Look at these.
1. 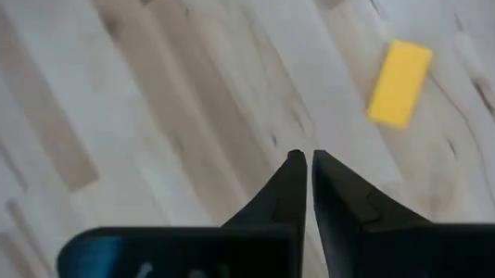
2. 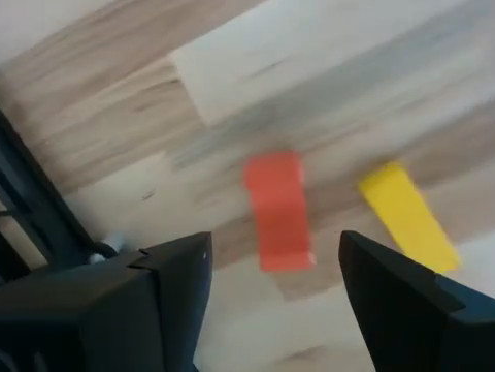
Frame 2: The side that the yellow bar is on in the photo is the right.
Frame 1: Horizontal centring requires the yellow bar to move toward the left.
